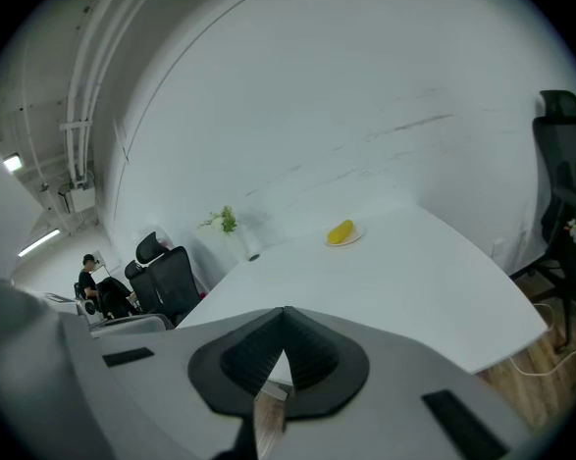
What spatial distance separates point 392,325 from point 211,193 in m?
1.008

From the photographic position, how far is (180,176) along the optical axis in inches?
34.93

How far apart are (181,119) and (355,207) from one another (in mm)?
1171

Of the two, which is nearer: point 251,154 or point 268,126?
point 268,126

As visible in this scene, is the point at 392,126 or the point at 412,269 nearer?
the point at 412,269

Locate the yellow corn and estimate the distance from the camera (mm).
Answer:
[340, 230], 542 mm

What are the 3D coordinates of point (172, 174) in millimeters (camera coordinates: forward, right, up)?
(905, -862, 428)

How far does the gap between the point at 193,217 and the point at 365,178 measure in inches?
44.12

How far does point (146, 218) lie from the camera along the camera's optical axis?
1.296 metres

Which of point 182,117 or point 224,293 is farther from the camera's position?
point 182,117

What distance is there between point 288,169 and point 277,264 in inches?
16.97

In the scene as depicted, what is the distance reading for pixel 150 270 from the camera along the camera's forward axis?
40.08 inches

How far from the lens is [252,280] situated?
22.21 inches

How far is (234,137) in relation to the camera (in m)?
0.671

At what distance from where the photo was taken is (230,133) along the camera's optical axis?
2.191ft

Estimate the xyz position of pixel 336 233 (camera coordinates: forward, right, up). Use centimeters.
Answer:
(53.2, 17.7, -1.4)

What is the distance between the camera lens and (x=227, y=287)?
1.948ft

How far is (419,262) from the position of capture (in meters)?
0.275
